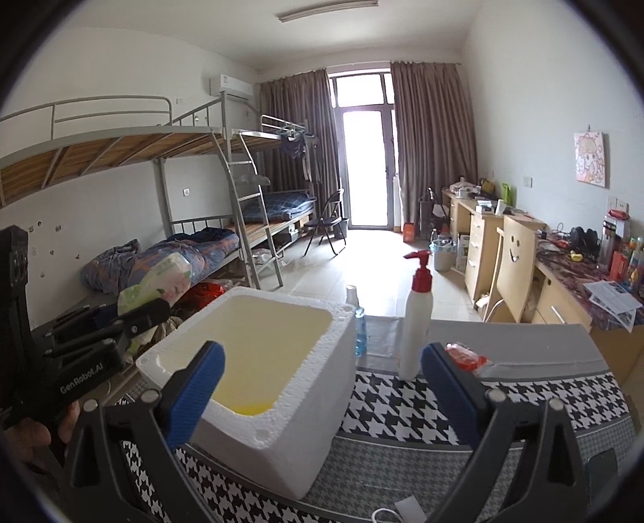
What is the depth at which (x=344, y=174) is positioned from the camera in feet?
11.89

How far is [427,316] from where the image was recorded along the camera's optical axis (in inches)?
11.82

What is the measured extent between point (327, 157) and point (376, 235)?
54.98 inches

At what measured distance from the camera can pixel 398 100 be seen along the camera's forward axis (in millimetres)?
2789

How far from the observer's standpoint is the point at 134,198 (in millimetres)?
1790

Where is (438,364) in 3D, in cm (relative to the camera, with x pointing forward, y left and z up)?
(8.8, -4.7, -3.7)

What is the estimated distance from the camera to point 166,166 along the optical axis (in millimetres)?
2075

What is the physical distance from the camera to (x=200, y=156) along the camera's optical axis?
8.317 ft

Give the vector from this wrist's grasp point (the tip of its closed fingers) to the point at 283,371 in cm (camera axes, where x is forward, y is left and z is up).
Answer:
(17.4, 5.2, -9.1)

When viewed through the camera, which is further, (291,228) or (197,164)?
(291,228)

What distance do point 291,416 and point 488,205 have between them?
6.269 feet

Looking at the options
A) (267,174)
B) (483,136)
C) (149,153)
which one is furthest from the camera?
(267,174)

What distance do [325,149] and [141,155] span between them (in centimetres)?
260.8

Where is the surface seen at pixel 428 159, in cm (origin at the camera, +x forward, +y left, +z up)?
(303.2, -150.9, 164.6)

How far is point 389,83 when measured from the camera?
110.92 inches

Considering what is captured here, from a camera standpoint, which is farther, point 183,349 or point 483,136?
point 483,136

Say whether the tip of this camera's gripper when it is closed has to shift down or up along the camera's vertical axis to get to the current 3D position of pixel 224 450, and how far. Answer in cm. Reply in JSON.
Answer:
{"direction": "down", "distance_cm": 11.8}

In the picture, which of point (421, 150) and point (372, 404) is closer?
point (372, 404)

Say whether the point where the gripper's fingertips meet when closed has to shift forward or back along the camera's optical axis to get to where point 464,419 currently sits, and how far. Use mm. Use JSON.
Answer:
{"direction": "back", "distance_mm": 66}

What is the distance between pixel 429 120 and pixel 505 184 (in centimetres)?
165.2

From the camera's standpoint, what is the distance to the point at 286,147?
2639 mm

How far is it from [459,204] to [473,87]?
196.3cm

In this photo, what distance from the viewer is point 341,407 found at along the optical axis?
26.4cm

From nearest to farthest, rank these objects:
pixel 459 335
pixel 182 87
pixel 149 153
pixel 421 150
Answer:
pixel 459 335, pixel 149 153, pixel 182 87, pixel 421 150

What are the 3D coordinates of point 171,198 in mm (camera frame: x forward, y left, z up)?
(2234, 1649, 823)

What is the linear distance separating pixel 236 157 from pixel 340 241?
1890mm

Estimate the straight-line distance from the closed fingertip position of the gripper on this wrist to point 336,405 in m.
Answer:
0.15
